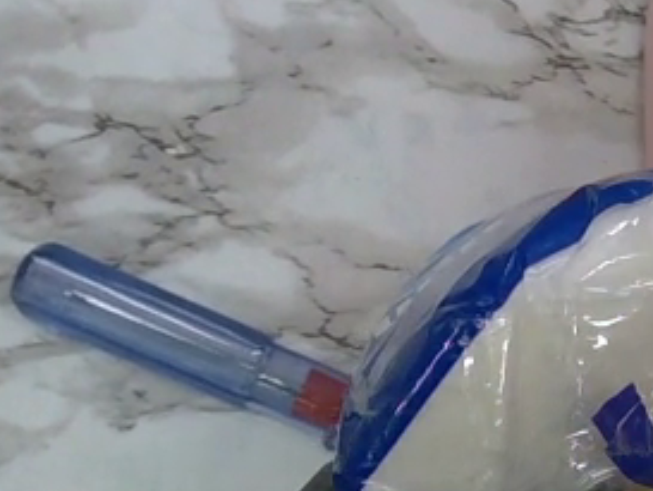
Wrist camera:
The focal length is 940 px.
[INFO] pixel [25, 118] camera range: 0.293 m.
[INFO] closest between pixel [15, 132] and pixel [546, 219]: Pixel [546, 219].
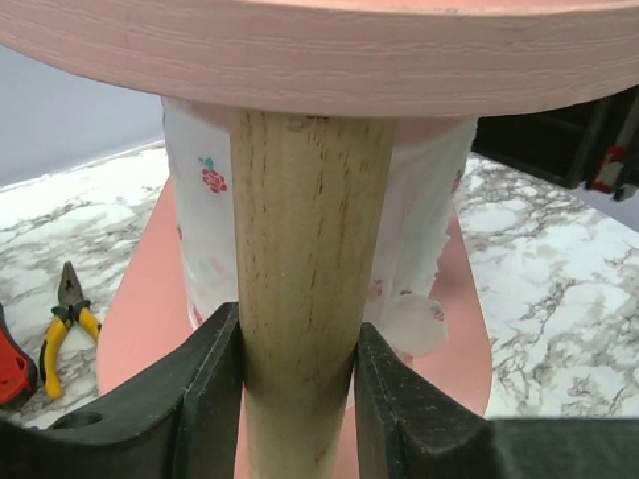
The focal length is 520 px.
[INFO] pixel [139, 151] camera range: 0.706 m.
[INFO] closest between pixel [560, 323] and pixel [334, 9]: Pixel [334, 9].
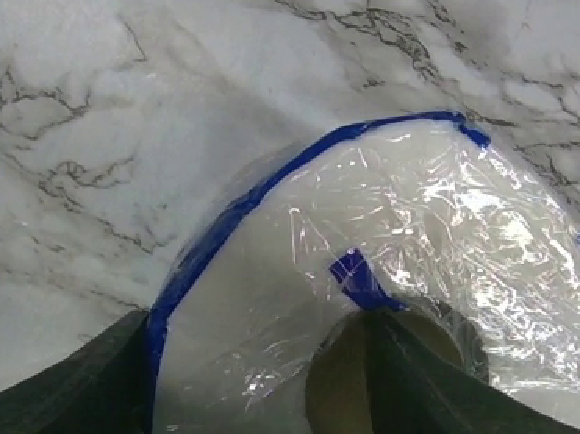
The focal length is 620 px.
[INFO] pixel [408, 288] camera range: 0.124 m.
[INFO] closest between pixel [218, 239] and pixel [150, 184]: Pixel [218, 239].
